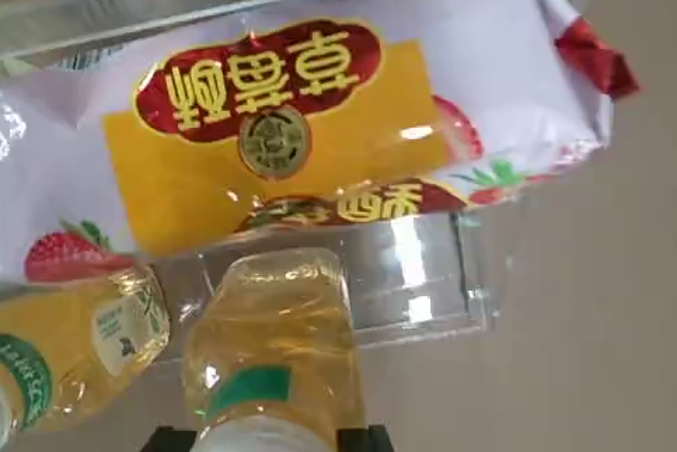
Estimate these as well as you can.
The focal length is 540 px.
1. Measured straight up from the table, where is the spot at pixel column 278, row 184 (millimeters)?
173 mm
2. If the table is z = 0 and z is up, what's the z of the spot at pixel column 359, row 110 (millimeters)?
174 mm
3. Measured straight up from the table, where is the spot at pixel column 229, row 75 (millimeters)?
172 mm
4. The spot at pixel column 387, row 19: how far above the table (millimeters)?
169 mm
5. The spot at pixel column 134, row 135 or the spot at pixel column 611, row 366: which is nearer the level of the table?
the spot at pixel column 611, row 366
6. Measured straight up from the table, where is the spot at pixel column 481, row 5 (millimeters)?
168 mm
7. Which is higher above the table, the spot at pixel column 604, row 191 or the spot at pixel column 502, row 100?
the spot at pixel column 502, row 100
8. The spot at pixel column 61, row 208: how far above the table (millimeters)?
177 mm
